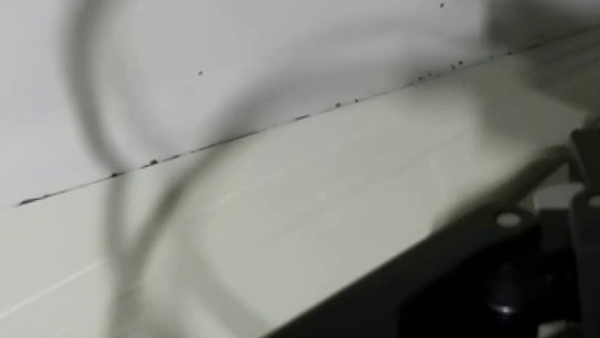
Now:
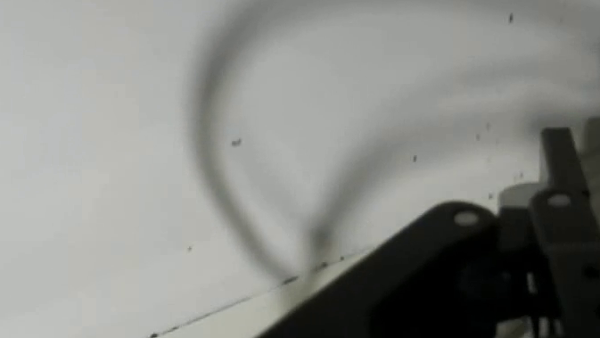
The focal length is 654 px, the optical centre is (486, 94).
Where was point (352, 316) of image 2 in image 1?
on the gripper
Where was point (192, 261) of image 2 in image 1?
[201, 89]
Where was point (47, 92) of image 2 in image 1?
out of view
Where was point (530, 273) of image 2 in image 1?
on the gripper
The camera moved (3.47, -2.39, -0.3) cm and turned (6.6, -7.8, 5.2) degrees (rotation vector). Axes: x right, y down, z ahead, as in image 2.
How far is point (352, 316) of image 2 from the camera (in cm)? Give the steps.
Same point in image 1: it moves with the camera, so can't triangulate
Estimated depth ~ 9.5 cm
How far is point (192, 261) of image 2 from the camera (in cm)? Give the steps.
Same point in image 1: (201, 89)
Lens distortion: small
Corrected for the turn = (201, 89) rotated by (-6.6, 7.8, -5.2) degrees = (304, 184)
Parallax in x = 304 - 192 = 112 px
Pixels from centre = 304 - 486 = -182 px
Depth = (focal length * move right - pixels from centre * move ahead) / parallax = (654 * 3.47 - (-182) * (-0.3)) / 112 = (2269.38 - 54.6) / 112 = 2214.78 / 112 = 19.8 cm
